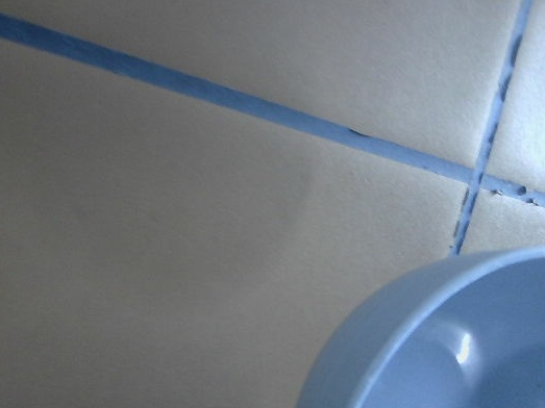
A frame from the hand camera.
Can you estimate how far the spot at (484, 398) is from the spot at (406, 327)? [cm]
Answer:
Approximately 9.3cm
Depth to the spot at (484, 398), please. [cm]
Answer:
Approximately 20.7cm
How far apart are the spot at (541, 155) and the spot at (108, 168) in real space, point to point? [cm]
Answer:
Approximately 29.7cm
